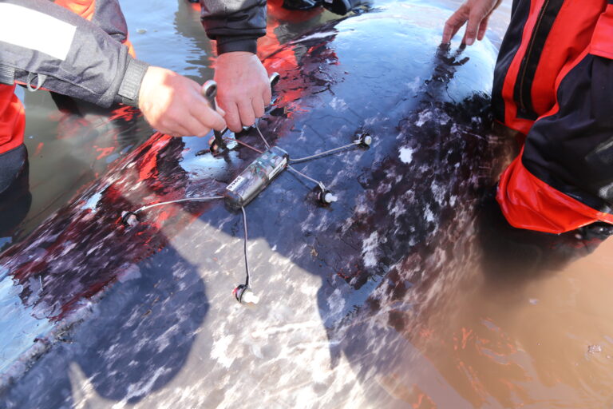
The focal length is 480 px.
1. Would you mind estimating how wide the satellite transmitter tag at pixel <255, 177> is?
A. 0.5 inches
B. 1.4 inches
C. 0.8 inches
B
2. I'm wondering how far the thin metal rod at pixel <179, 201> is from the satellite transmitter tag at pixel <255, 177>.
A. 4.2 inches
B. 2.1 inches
A
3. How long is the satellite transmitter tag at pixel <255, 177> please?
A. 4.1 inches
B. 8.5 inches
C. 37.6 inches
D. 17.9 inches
A
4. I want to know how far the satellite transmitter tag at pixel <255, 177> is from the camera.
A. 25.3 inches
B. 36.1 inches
A
